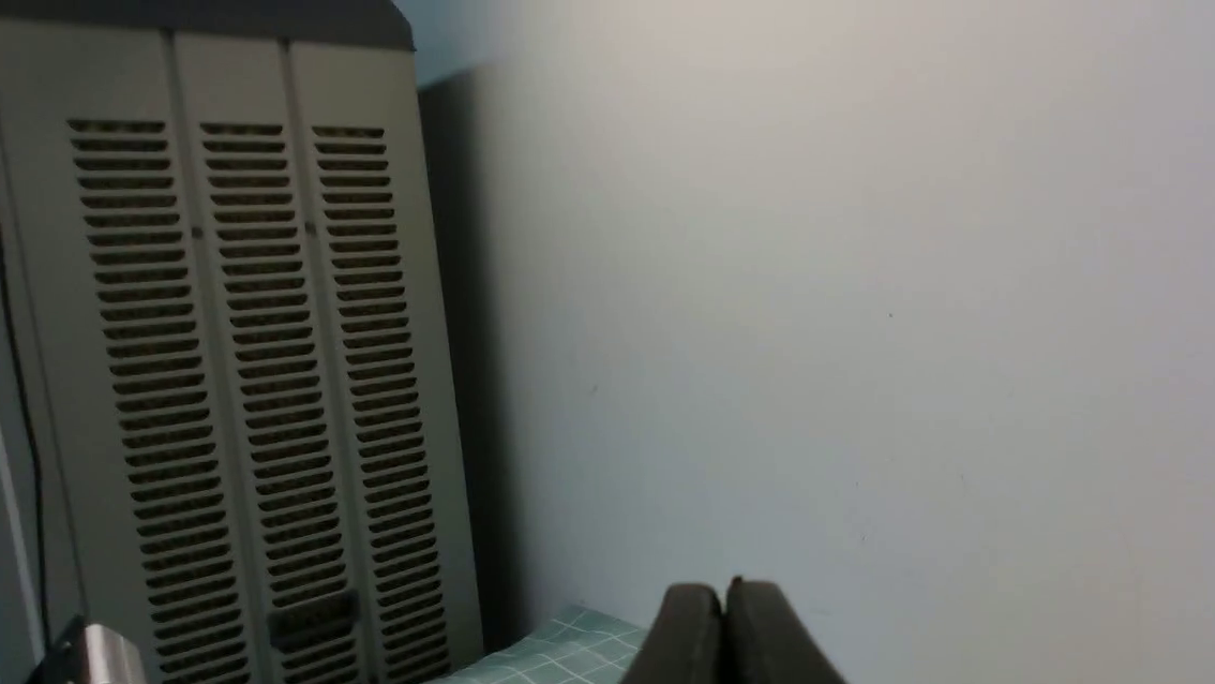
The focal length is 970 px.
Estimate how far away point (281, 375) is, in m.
0.877
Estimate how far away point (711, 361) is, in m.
0.869
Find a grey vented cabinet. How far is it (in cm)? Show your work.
Pixel: (234, 407)
Endpoints: (29, 384), (446, 332)
Size in pixels = √((446 - 29)² + (384 - 332)²) = 420 px
True size ≈ 35.9 cm
Depth = focal length × true size / size in pixels = 970 × 35.9 / 420 = 82.9 cm
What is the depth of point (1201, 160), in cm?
55.9
